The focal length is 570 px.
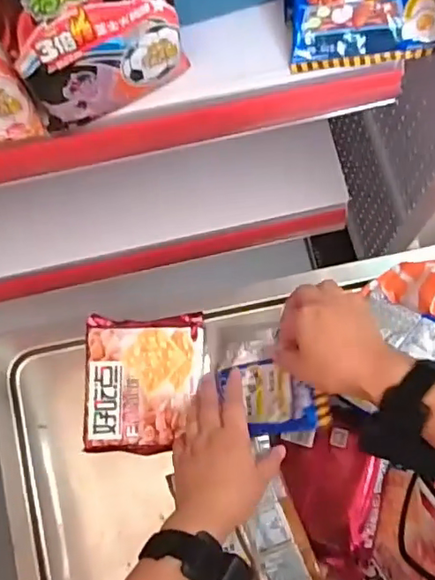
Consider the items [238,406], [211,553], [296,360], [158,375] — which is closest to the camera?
[211,553]

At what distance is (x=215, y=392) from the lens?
53.0cm

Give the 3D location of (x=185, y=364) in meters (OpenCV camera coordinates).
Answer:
(-0.031, 0.079, 0.582)

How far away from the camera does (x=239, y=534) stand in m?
0.518

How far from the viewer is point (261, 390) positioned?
1.742ft

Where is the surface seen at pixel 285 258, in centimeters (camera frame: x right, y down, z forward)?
(14.4, -6.0, 119.2)

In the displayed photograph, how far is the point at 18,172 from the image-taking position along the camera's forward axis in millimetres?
864

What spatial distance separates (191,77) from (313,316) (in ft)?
0.774

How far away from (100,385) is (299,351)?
0.229 meters

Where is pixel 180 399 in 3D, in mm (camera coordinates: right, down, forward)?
(-37, 114, 573)

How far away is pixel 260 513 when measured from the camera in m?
0.515

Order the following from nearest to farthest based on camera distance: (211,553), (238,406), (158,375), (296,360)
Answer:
(211,553) → (296,360) → (238,406) → (158,375)

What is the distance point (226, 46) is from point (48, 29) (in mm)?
162

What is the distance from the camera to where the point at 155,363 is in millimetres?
582

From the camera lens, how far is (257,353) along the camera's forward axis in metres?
0.536

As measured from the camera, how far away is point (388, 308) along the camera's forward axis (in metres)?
0.555

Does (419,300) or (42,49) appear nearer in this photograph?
(42,49)

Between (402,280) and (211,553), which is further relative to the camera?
(402,280)

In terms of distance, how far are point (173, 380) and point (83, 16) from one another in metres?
0.321

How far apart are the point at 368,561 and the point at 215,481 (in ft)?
0.557

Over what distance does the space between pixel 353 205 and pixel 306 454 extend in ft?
2.353

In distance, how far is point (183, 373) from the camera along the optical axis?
1.904ft

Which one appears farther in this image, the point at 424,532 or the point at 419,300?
the point at 419,300
